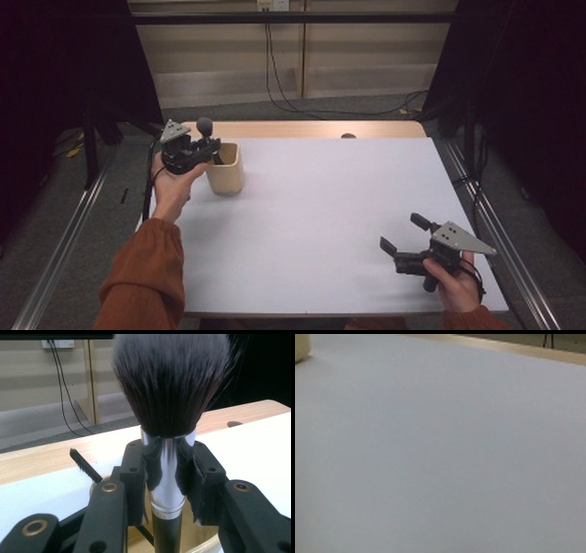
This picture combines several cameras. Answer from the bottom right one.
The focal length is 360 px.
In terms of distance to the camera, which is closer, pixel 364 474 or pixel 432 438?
pixel 364 474

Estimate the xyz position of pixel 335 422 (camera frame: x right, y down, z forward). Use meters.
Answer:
(-0.095, -0.019, 0.316)

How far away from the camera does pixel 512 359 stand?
1.457 feet

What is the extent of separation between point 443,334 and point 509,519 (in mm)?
451

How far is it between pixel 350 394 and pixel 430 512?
19.2 centimetres

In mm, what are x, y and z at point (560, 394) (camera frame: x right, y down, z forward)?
(117, -49, 360)

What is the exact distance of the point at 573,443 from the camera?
0.940 ft

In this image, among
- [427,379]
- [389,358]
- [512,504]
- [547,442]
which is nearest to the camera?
[512,504]

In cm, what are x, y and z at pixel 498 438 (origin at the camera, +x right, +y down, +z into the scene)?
(4.5, -0.4, 29.3)

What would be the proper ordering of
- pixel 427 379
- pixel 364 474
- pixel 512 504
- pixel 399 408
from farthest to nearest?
pixel 427 379 → pixel 399 408 → pixel 364 474 → pixel 512 504

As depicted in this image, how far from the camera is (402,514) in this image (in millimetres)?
221

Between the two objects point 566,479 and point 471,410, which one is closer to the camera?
point 566,479

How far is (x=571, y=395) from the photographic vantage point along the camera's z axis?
358 mm

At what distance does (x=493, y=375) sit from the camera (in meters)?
0.399

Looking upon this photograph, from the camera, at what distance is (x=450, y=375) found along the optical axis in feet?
1.316

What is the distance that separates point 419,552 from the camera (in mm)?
197

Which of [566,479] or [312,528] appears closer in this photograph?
[312,528]

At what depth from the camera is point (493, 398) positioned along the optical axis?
353 mm

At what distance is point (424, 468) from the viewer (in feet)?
0.855

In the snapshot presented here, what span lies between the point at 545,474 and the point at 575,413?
0.322ft

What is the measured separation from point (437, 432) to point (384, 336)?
290mm

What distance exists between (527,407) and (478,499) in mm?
136

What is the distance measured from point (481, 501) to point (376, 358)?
0.951ft
